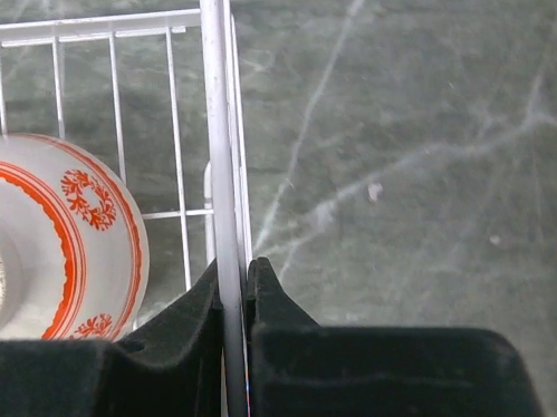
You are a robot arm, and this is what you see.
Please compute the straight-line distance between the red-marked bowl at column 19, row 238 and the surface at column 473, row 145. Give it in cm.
~23.7 cm
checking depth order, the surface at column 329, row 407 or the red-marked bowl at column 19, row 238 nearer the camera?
the surface at column 329, row 407
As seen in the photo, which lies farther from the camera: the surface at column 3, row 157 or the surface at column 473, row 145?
the surface at column 473, row 145
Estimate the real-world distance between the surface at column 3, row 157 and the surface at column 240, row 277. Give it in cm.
~11.3 cm
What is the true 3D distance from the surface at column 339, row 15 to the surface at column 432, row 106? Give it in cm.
~7.5 cm
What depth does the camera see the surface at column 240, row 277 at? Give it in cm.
~11.5 cm
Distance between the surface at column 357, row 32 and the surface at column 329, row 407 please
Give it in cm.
~25.6 cm
